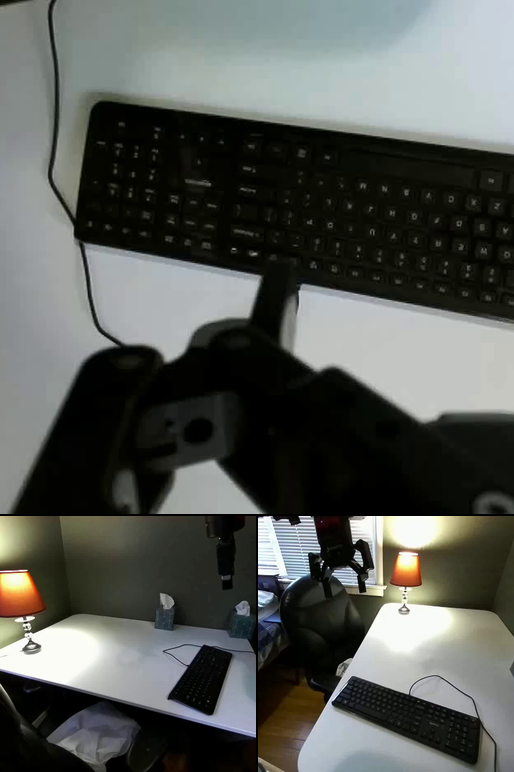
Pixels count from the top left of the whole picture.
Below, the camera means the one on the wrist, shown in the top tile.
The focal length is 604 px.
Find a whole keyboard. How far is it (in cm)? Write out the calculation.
Location: (336, 209)
Opposite edges: (313, 285), (337, 131)
Size in the image = √((337 - 313)² + (285 - 131)²) = 156 px
Physical size ≈ 13.7 cm
Depth = focal length · physical size / size in the image = 604 · 13.7 / 156 = 53.0 cm
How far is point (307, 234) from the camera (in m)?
0.537
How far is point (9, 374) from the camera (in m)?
0.649
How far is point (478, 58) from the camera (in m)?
0.508
